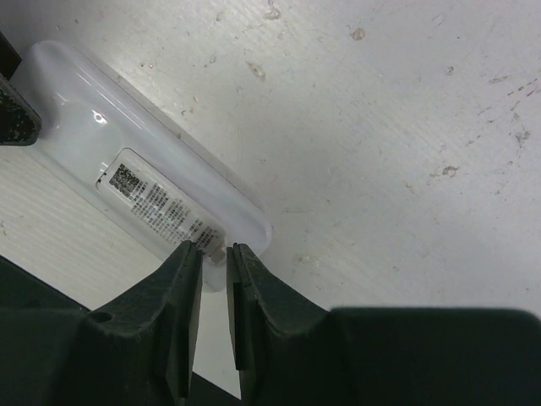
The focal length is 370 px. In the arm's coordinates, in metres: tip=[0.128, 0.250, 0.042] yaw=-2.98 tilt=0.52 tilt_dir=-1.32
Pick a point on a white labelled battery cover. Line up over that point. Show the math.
White labelled battery cover: pixel (107, 148)
Spot straight below the gripper: (215, 234)
Error right in the picture ≈ -0.046 m
Error up in the picture ≈ 0.037 m
Picture right, in the arm's axes = (cos(yaw), sin(yaw)) = (cos(-2.98), sin(-2.98)) = (-0.987, -0.161)
Picture up, in the arm's axes = (-sin(yaw), cos(yaw)) = (0.161, -0.987)
Move = error right × picture right + error up × picture up = -0.046 × (-0.987, -0.161) + 0.037 × (0.161, -0.987) = (0.051, -0.029) m
Goal = tip + move = (0.128, 0.250) + (0.051, -0.029) = (0.179, 0.221) m
Distance to move = √(0.051² + (-0.029)²) = 0.059 m
Already lined up (within 0.02 m)? 0.059 ≥ 0.02, so no
